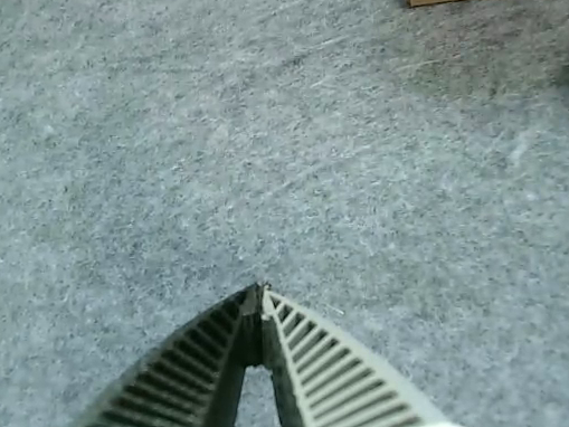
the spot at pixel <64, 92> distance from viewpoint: 223 millimeters
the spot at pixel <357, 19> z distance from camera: 193 millimeters
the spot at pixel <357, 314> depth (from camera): 159 millimeters
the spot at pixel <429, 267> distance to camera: 158 millimeters
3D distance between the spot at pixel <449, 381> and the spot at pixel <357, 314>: 33 millimeters
